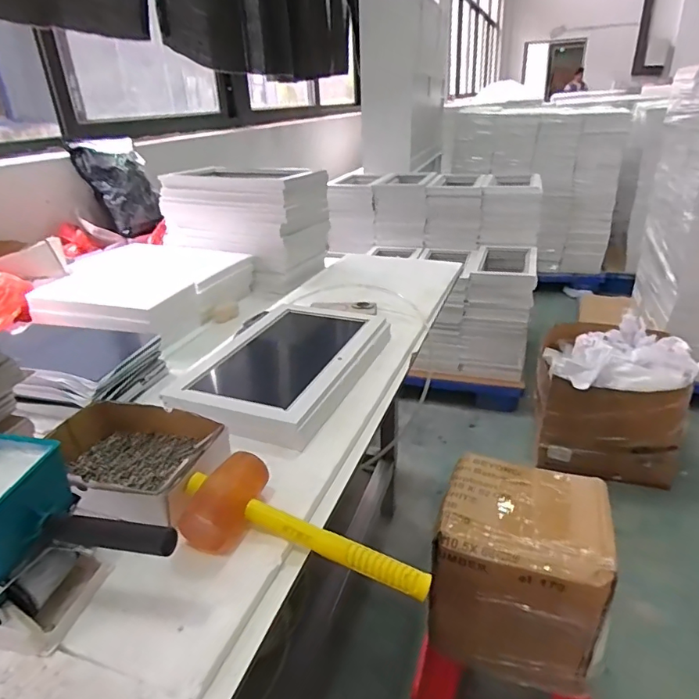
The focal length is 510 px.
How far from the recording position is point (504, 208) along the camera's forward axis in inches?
93.42

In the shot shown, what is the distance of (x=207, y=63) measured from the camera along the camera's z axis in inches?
85.93

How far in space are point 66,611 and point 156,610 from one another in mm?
95

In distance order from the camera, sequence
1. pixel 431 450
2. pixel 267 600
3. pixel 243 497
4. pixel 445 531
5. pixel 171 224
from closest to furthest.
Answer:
pixel 267 600 → pixel 243 497 → pixel 445 531 → pixel 171 224 → pixel 431 450

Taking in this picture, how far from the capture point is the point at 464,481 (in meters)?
0.989

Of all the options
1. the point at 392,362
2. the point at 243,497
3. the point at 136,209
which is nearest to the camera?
the point at 243,497

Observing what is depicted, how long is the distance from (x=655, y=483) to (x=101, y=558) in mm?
1835

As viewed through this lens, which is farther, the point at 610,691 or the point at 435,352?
the point at 435,352

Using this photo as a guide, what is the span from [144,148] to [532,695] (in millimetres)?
1999

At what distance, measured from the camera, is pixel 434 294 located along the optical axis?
4.976 ft

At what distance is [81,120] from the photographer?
1665 mm

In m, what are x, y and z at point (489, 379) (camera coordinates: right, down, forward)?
(0.619, 0.133, 2.258)

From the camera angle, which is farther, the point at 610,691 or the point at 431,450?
the point at 431,450

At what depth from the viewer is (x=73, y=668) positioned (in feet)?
1.609

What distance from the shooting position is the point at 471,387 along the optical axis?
228.4 cm

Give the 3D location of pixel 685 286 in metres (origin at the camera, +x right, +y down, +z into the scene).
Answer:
(1.444, -0.271, 2.201)

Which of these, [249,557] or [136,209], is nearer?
[249,557]

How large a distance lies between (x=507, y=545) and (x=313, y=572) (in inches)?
23.21

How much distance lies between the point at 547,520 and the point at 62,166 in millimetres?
1667

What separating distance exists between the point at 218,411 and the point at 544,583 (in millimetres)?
580

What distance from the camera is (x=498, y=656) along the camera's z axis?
95.6 centimetres

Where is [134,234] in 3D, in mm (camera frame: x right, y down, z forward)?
(-705, -376, 1681)

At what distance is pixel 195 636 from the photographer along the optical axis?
517 millimetres
